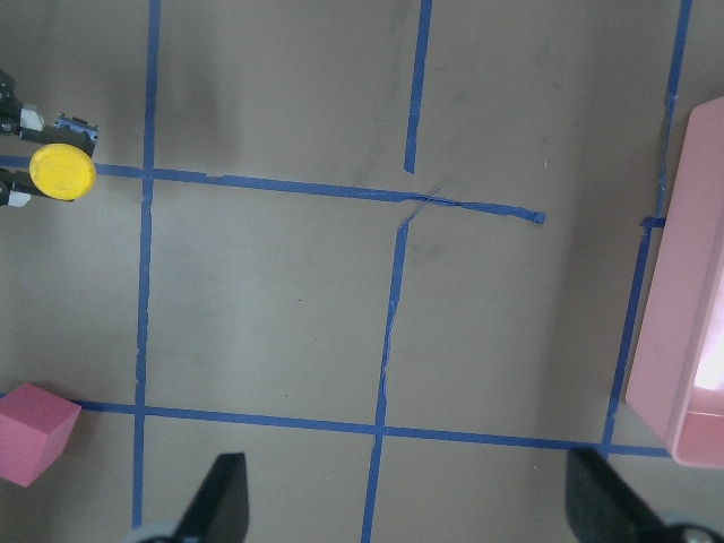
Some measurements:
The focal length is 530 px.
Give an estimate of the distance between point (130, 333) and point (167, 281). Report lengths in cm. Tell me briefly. The real-world distance between point (130, 333) and point (167, 281) is approximately 6.5cm.
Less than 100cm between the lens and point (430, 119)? Yes
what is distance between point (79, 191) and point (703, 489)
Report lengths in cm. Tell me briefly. Between point (79, 191) and point (703, 489), the distance is 65.2cm.
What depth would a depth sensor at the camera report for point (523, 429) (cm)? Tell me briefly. The z-distance from the camera to point (523, 429) is 53.7cm.
